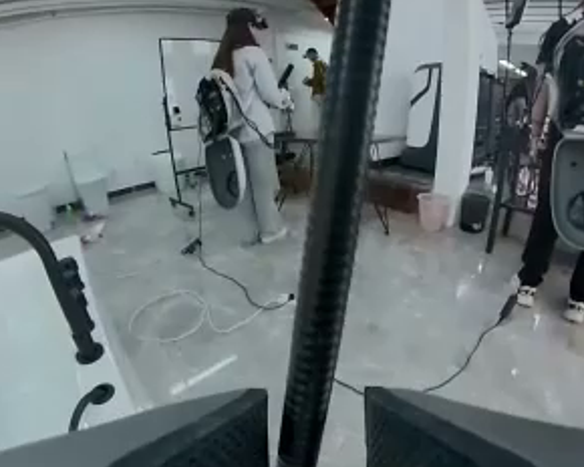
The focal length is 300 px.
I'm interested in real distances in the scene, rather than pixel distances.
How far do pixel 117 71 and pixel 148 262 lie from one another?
298.4 centimetres

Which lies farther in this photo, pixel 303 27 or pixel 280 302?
pixel 303 27

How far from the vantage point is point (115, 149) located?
148.33 inches

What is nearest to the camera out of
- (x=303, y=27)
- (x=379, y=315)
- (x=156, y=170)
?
(x=379, y=315)

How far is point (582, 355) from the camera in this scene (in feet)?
3.024

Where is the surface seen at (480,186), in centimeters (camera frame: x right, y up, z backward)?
(156.4, 41.1, -225.8)

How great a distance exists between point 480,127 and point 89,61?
4.535 m

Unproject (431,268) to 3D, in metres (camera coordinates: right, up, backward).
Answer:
(0.853, -0.213, -1.732)

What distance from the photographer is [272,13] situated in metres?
4.462

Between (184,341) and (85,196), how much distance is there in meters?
2.864

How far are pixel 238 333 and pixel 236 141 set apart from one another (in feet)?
3.737

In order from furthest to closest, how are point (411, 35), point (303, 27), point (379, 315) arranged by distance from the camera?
1. point (303, 27)
2. point (411, 35)
3. point (379, 315)

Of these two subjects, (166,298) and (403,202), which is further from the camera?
(403,202)

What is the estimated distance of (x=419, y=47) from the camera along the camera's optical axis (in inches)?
103.04

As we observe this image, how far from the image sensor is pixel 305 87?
5227mm

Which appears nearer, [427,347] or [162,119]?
[427,347]

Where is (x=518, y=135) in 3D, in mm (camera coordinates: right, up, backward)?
(1327, 596, -1487)

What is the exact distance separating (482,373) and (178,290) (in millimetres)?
1596

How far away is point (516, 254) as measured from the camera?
1.784 m

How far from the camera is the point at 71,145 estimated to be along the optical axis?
11.137 feet

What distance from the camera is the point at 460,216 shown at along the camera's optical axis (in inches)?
89.38

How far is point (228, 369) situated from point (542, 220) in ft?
5.117

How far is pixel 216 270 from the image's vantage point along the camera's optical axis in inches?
75.24
